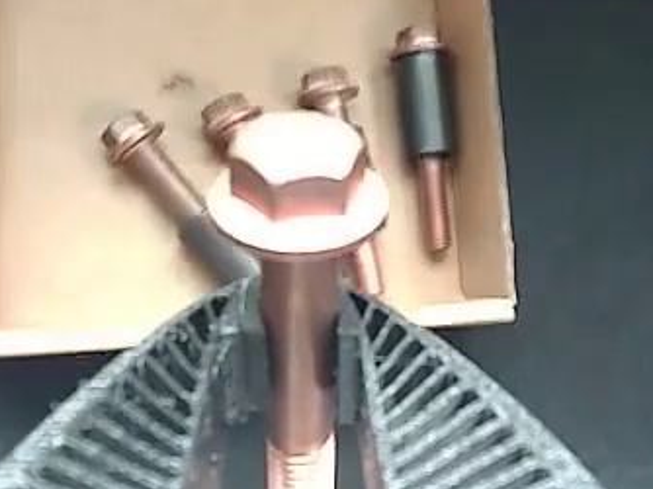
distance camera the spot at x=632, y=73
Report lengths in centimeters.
33.3 cm
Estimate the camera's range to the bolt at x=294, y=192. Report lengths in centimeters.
10.9 cm
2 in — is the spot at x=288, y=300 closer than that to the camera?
no
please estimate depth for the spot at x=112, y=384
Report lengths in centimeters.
10.7 cm
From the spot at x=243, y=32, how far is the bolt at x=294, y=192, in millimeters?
210 mm
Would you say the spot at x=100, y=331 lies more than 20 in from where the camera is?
no
